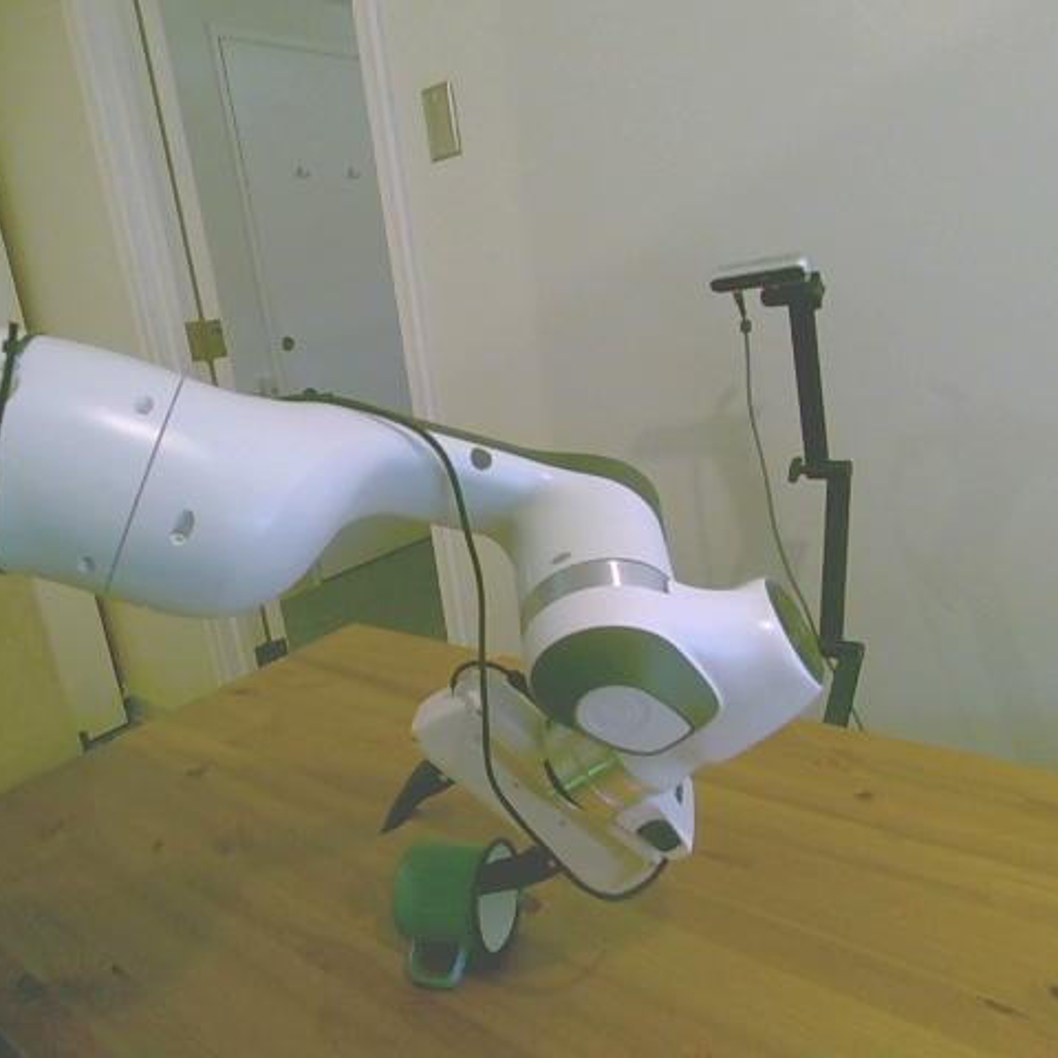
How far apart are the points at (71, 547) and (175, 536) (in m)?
0.041
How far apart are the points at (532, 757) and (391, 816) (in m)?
0.143
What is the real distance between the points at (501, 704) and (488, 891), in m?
0.192
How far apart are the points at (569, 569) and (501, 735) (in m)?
0.152
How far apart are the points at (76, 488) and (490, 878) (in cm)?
45.7
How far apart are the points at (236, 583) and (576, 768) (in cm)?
26.5
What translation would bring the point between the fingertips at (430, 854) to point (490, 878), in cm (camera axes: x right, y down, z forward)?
4.6, 1.4, -1.2
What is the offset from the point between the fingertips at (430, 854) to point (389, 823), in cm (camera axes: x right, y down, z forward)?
-3.0, -3.2, -2.4
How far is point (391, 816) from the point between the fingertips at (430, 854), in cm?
5.1
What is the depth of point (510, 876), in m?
0.656
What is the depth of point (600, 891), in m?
0.631
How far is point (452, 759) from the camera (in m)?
0.599
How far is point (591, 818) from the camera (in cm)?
60.1
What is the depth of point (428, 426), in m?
0.508
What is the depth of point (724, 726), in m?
0.501
